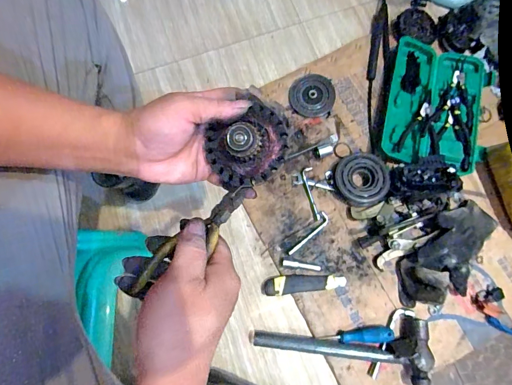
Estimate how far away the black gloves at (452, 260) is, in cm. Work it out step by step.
Opposite edges: (485, 211), (404, 306)
Real size ≈ 24.2 cm
Apparent size = sqrt((485 - 404)^2 + (306 - 211)^2) = 125 px
Focal length ≈ 340 px
Distance = focal length * real size / apparent size = 340 * 24.2 / 125 = 65.8 cm
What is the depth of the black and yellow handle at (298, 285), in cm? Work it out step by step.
Opposite edges: (260, 288), (345, 278)
Real size ≈ 17.1 cm
Apparent size = sqrt((345 - 260)^2 + (288 - 278)^2) = 86 px
Distance = focal length * real size / apparent size = 340 * 17.1 / 86 = 67.6 cm
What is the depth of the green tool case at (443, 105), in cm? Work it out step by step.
Opposite edges: (428, 45), (403, 162)
Real size ≈ 26.6 cm
Apparent size = sqrt((428 - 403)^2 + (162 - 45)^2) = 120 px
Distance = focal length * real size / apparent size = 340 * 26.6 / 120 = 75.4 cm
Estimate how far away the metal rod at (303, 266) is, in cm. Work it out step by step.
Opposite edges: (281, 262), (321, 268)
Real size ≈ 8.0 cm
Apparent size = sqrt((321 - 281)^2 + (268 - 262)^2) = 40 px
Distance = focal length * real size / apparent size = 340 * 8.0 / 40 = 68.0 cm
